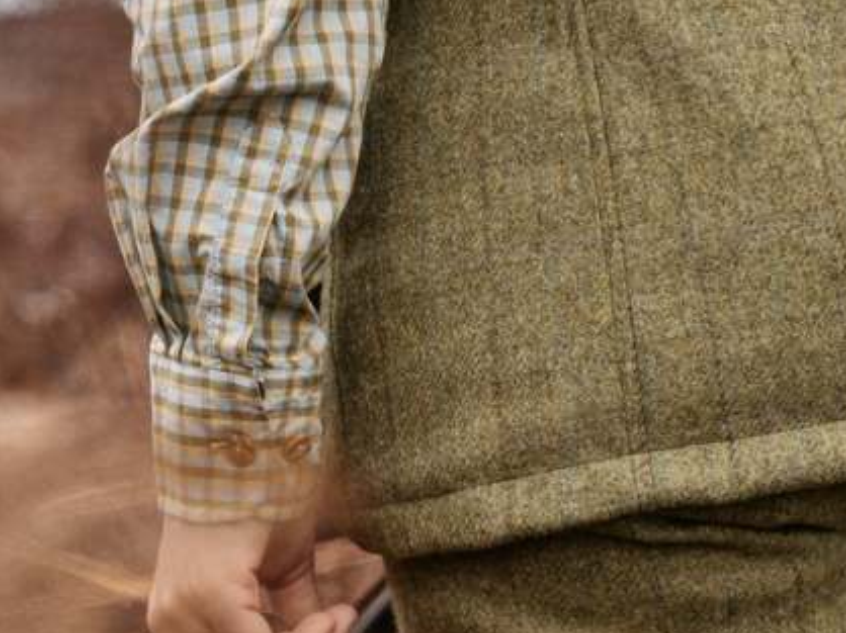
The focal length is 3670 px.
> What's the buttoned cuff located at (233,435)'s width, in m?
0.09 m wide.
